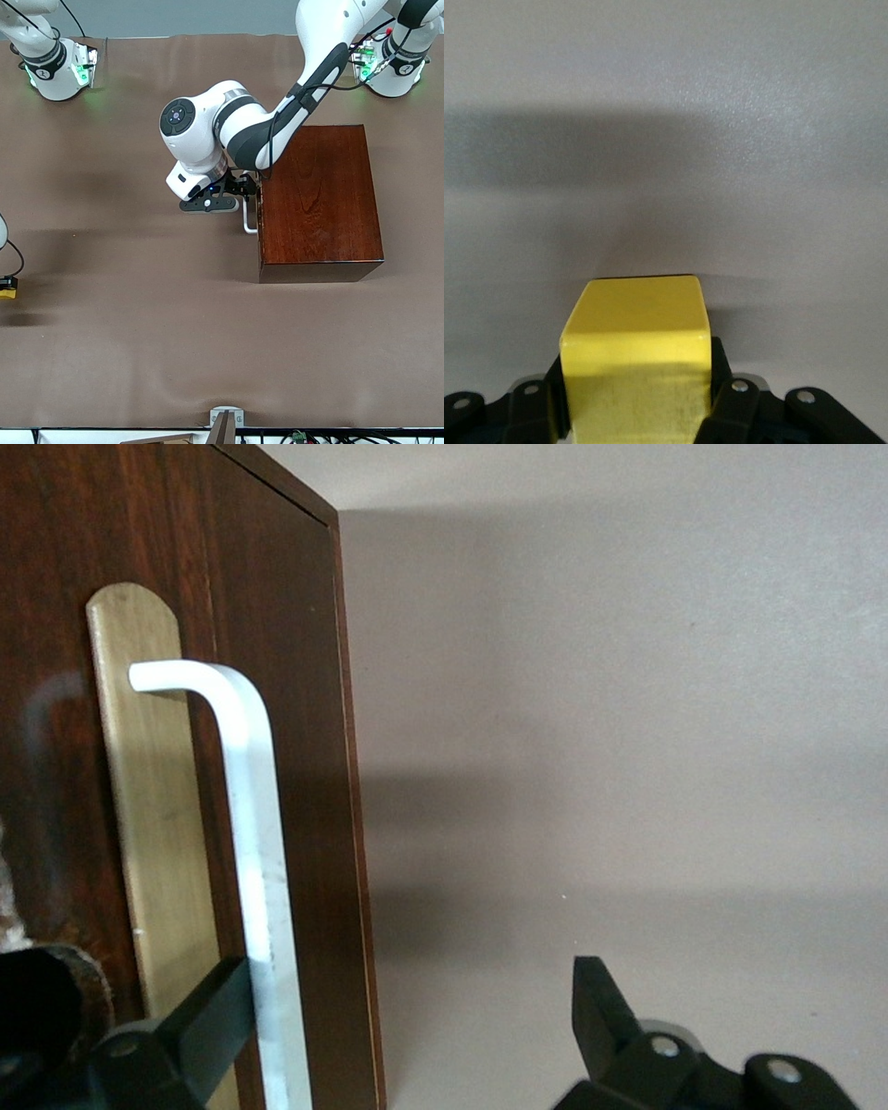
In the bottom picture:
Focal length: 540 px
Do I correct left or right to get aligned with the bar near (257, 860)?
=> Going by the photo, left.
